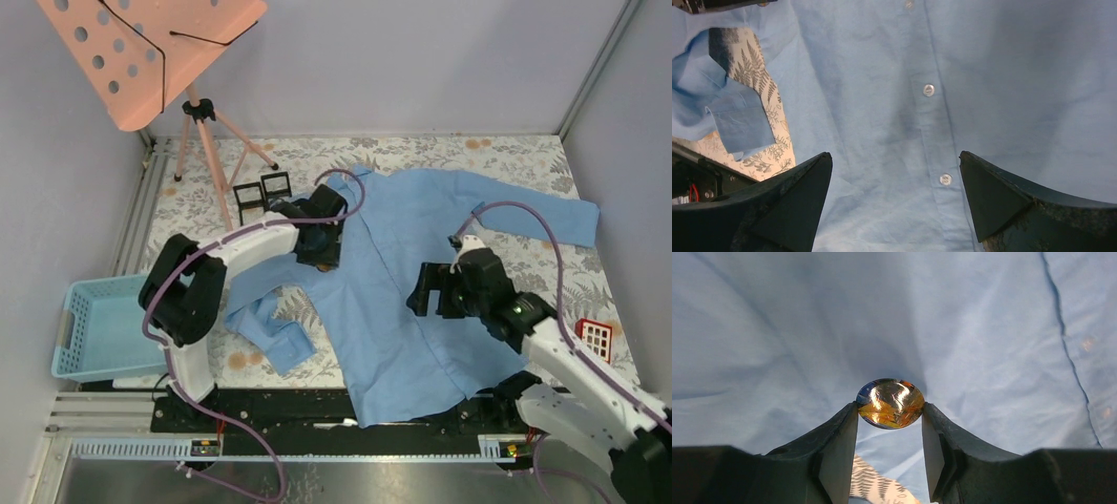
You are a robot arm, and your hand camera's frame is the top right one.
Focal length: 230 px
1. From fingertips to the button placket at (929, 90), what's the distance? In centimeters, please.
9.7 centimeters
